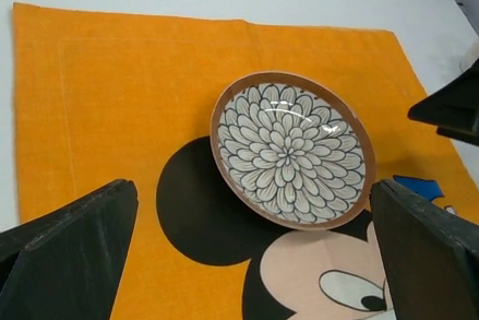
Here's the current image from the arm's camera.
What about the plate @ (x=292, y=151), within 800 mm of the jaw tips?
yes
